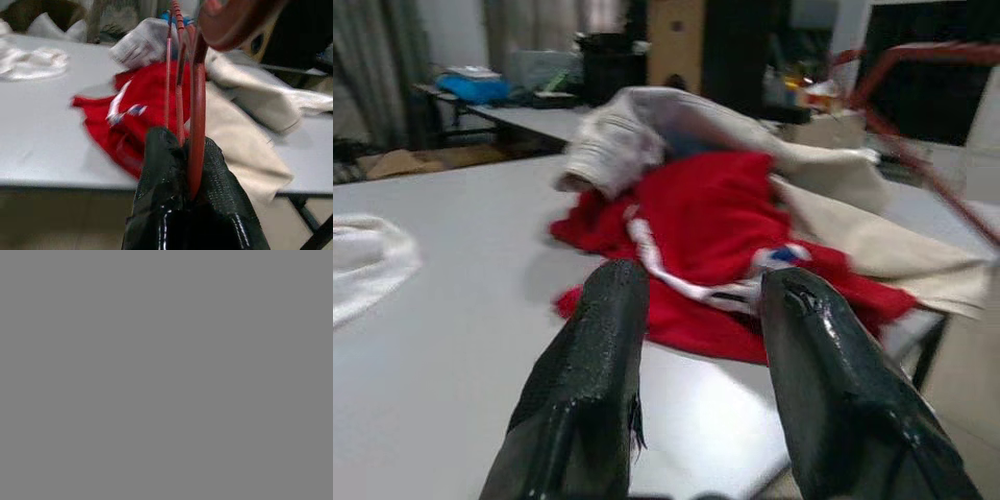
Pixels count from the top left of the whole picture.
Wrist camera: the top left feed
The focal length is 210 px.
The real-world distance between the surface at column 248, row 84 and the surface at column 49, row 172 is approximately 34.3cm.
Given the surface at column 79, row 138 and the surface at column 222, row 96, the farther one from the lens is the surface at column 222, row 96.
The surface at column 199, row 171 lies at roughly 6.0cm from the camera.
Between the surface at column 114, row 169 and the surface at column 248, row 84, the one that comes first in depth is the surface at column 114, row 169.
